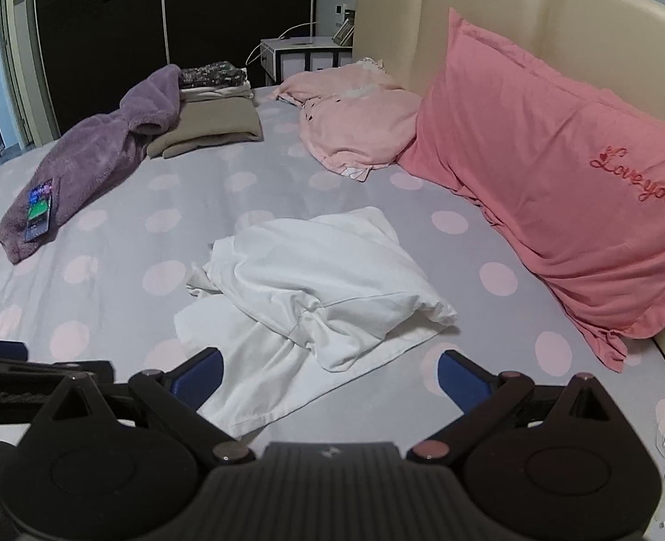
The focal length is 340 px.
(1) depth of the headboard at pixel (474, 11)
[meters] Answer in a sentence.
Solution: The depth of the headboard at pixel (474, 11) is 0.559 meters.
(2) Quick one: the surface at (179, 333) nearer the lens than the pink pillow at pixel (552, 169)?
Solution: Yes
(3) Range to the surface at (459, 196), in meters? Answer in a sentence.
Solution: As far as I can tell, the surface at (459, 196) is 0.629 meters from the camera.
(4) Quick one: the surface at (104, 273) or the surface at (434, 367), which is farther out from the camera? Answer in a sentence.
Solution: Of the pair the surface at (434, 367) and the surface at (104, 273), the one farther out is the surface at (104, 273).
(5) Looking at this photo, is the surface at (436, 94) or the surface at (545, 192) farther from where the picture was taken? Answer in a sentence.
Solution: Between the surface at (436, 94) and the surface at (545, 192), the object deeper in the scene is the surface at (436, 94).
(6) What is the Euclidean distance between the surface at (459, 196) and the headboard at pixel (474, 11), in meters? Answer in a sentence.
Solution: The surface at (459, 196) and the headboard at pixel (474, 11) sit about 0.451 meters from each other.
